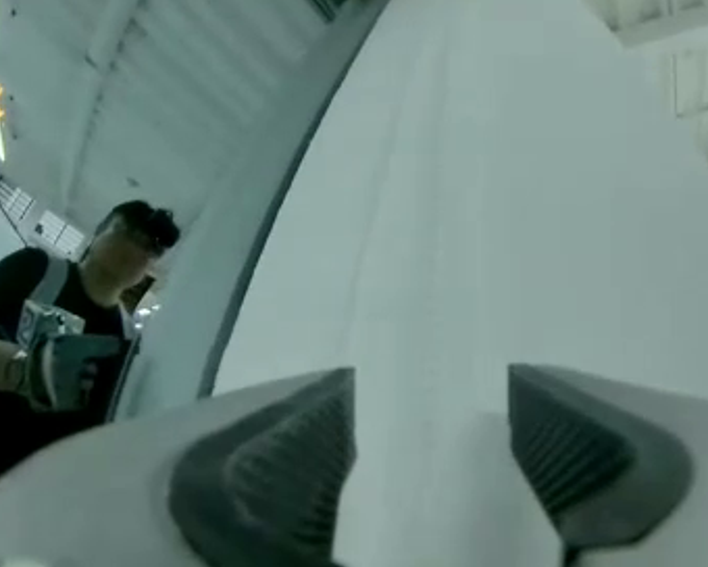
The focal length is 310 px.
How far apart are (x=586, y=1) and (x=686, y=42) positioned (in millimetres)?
509

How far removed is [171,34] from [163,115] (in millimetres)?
728

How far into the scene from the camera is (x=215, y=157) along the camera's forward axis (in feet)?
7.758

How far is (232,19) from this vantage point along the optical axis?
1311 mm

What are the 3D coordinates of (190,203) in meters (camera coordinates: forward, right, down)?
(3.065, -1.692, -0.754)

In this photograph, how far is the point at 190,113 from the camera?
1987mm

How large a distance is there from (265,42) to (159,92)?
996 mm

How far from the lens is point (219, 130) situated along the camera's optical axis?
2.090 meters

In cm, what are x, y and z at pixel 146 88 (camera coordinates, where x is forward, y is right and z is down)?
(182.8, -154.1, -127.2)

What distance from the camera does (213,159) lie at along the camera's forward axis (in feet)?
7.860

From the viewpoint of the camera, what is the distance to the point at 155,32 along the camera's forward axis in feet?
4.655

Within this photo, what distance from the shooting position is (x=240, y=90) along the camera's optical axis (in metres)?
1.741

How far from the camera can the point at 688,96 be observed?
89.8 cm
